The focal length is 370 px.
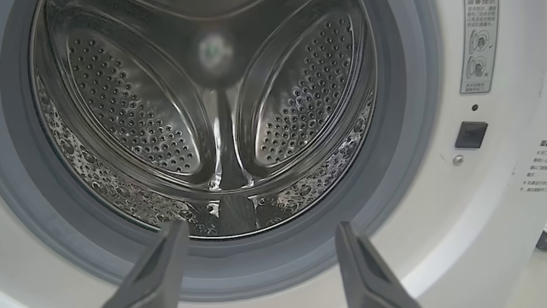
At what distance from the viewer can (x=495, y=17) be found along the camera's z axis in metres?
0.25

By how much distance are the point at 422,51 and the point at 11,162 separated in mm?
289

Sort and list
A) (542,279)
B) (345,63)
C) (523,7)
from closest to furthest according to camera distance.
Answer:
(523,7), (345,63), (542,279)

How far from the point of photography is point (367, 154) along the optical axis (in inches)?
11.42

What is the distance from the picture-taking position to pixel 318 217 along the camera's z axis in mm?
307

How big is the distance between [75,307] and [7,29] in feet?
0.72

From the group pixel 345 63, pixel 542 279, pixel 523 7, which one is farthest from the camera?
pixel 542 279

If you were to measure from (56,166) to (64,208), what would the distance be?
0.149ft

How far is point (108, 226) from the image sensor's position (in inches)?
12.26

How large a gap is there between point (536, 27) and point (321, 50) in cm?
38.1

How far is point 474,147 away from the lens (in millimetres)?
285

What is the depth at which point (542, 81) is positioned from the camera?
10.34 inches

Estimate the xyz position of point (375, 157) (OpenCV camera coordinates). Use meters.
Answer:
(0.079, 0.004, 0.290)

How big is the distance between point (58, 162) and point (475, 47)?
337 millimetres

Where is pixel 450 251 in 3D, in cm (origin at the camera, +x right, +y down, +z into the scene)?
(15.5, 8.6, 31.8)

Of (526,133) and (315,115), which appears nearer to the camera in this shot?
(526,133)

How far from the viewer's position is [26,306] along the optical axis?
0.29m

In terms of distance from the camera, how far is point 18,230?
269mm

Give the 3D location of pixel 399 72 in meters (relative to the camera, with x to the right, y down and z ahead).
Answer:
(0.087, -0.056, 0.265)

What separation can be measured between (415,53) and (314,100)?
0.39 metres

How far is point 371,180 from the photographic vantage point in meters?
0.30

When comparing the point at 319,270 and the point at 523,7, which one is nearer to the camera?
the point at 523,7
